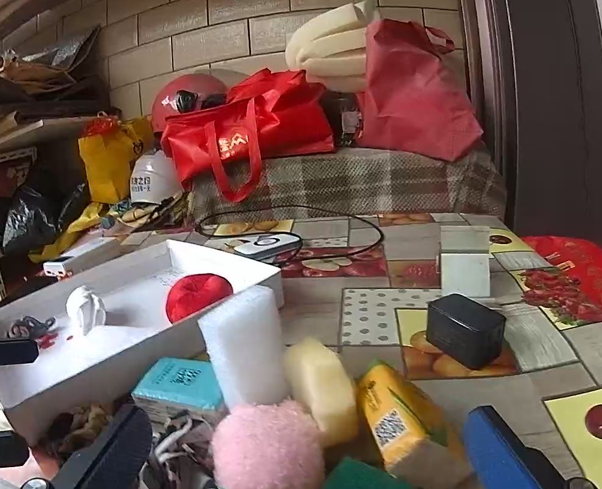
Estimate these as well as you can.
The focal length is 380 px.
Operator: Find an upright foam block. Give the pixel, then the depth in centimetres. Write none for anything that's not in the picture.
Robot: 245,344, 21.0 centimetres
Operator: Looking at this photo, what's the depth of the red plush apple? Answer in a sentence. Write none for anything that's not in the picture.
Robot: Measured from the camera, the red plush apple is 33.7 centimetres away.
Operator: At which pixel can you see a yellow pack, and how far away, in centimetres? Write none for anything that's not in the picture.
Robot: 404,429, 15.2 centimetres
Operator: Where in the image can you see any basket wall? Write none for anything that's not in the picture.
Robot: none
